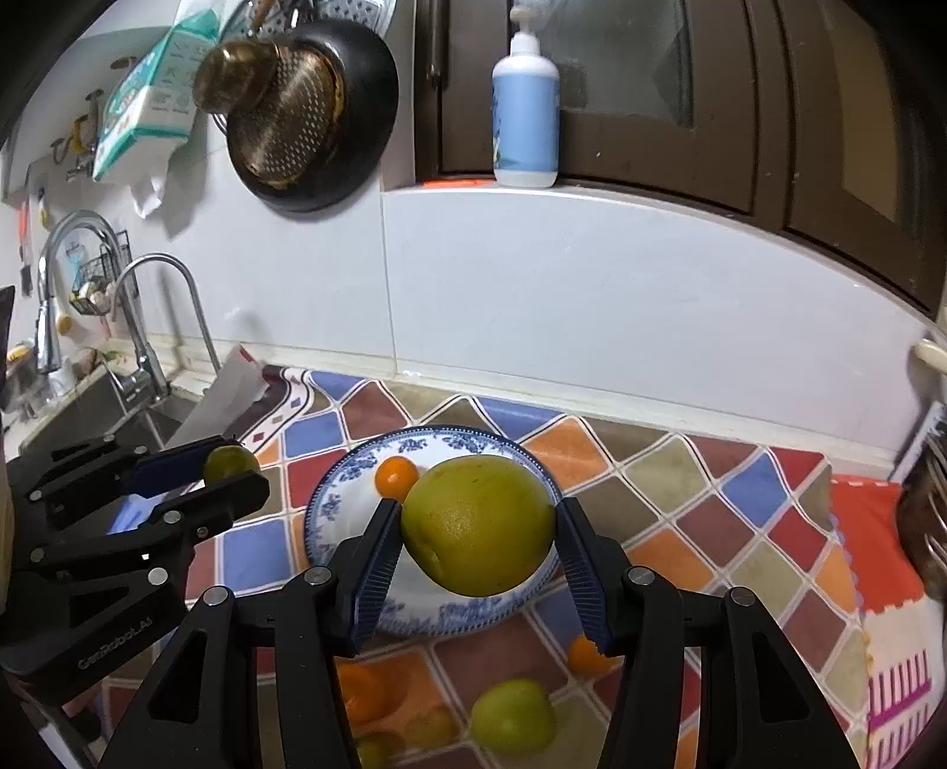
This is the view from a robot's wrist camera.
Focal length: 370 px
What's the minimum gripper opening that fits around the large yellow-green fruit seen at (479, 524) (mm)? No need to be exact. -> Close to 49 millimeters.
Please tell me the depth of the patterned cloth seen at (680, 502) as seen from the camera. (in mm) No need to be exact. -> Somewhere near 305 millimeters.
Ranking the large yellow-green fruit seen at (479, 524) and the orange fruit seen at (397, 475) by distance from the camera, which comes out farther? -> The orange fruit, it's more distant.
